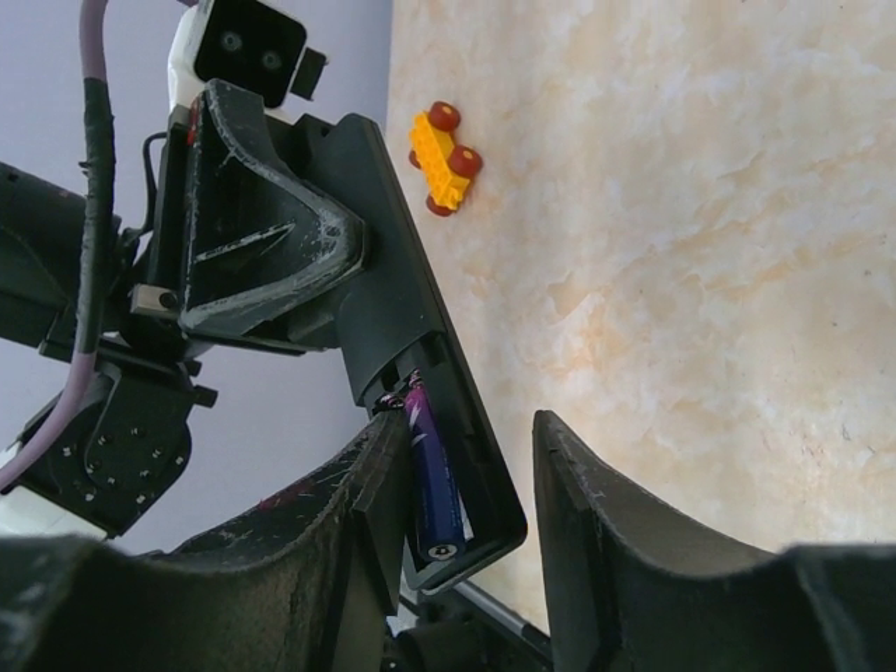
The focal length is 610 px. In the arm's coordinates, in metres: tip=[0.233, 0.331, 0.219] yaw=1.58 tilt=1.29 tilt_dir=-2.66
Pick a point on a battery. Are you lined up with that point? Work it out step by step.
Battery: at (441, 521)
Going straight down, the gripper lands at: (468, 423)
Error right in the image ≈ 0.005 m (as if seen from straight overhead; perspective puts the point's pixel left of the landing spot)
Error up in the image ≈ -0.022 m
Image right, in the arm's axes = (cos(yaw), sin(yaw)) = (cos(1.58), sin(1.58)) = (-0.009, 1.000)
Image up, in the arm's axes = (-sin(yaw), cos(yaw)) = (-1.000, -0.009)
Move = error right × image right + error up × image up = 0.005 × (-0.009, 1.000) + (-0.022) × (-1.000, -0.009) = (0.022, 0.005) m
Goal = tip + move = (0.233, 0.331) + (0.022, 0.005) = (0.255, 0.336) m
Length of the move = √(0.022² + 0.005²) = 0.023 m
Lined up (within 0.02 m)? 0.023 ≥ 0.02, so no
